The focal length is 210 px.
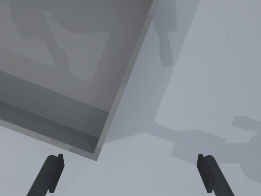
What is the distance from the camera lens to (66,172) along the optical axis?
190 mm

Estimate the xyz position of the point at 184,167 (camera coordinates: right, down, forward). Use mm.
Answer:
(51, 66, 196)

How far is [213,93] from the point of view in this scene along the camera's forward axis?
19.8 centimetres

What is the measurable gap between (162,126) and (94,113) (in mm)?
64

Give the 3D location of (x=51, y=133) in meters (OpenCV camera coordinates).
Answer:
(-0.055, 0.025, 0.145)

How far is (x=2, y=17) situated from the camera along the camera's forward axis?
185 millimetres

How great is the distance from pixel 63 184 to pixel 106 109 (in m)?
0.079

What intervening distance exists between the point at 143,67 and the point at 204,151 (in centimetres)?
9.8

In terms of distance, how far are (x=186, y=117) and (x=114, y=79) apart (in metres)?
0.077

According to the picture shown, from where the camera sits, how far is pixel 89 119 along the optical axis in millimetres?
188

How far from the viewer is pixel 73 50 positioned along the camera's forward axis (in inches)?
7.40

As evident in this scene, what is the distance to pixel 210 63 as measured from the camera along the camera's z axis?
0.198 meters

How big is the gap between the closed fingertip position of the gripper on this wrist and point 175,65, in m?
0.107

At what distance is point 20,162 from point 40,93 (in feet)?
0.213

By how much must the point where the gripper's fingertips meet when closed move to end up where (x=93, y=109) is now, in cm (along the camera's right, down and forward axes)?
(-3.4, -2.6, 6.5)

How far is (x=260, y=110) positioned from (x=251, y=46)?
6.2 centimetres

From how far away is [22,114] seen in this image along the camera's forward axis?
0.166 metres

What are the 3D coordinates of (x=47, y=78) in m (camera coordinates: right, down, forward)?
(-0.075, -0.018, 0.187)

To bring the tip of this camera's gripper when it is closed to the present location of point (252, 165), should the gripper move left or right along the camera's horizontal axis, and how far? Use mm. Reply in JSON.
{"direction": "right", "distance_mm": 117}

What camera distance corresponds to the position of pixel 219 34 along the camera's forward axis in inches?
7.82

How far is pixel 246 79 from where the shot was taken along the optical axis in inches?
7.86
